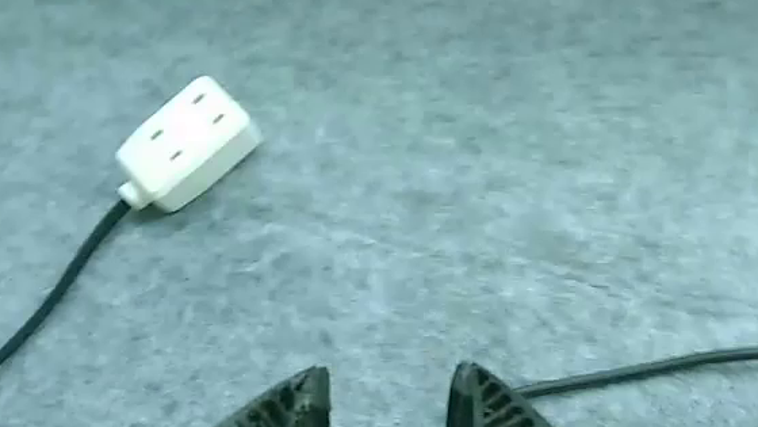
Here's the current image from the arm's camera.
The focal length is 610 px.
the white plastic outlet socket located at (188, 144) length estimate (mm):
57
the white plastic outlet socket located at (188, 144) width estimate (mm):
33
